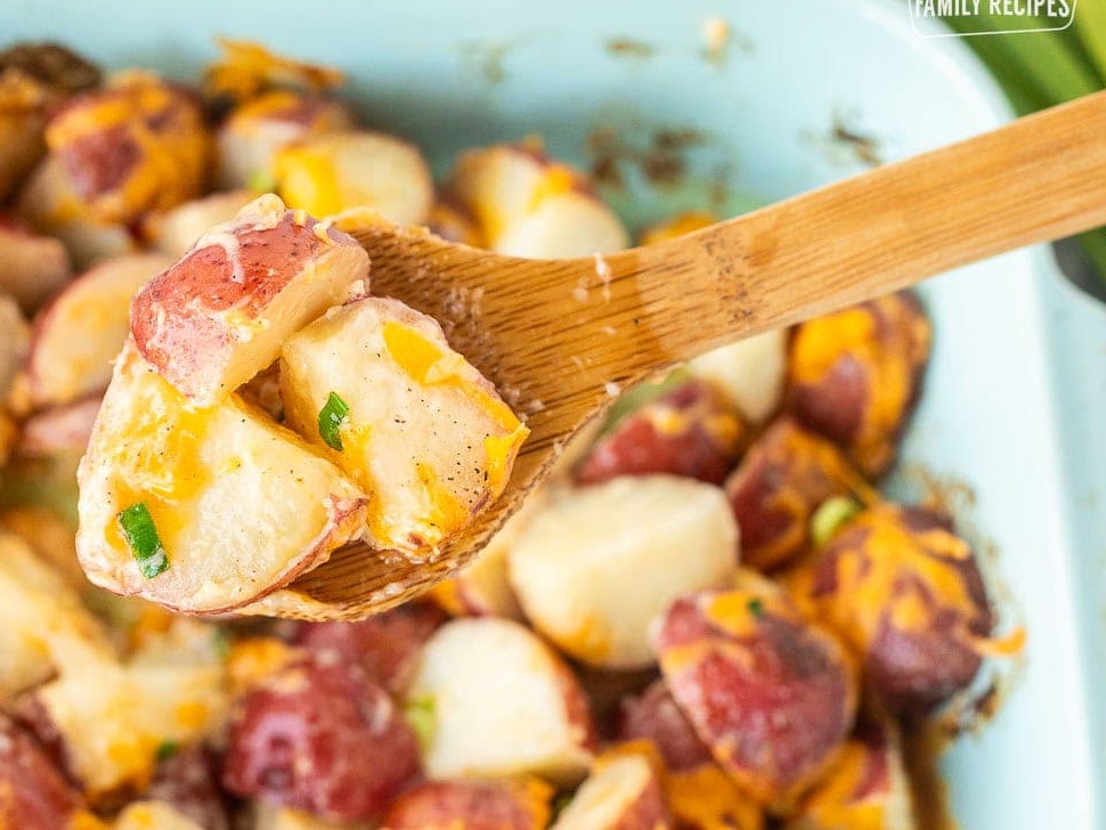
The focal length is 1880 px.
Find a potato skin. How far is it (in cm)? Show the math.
Pixel: (243, 295)
Edge pixels: (147, 361), (341, 233)
Size in pixels = √((341 − 147)² + (361 − 233)²) = 232 px
True size ≈ 3.3 cm
Depth = focal length × true size ÷ size in pixels = 1880 × 3.3 ÷ 232 = 26.7 cm
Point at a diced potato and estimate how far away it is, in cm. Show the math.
Pixel: (205, 495)
Edge pixels: (86, 454), (342, 542)
Size in pixels = √((342 − 86)² + (542 − 454)²) = 271 px
True size ≈ 3.8 cm
Depth = focal length × true size ÷ size in pixels = 1880 × 3.8 ÷ 271 = 26.4 cm
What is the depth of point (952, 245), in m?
0.293
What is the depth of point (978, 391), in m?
0.369
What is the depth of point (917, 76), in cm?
38.1
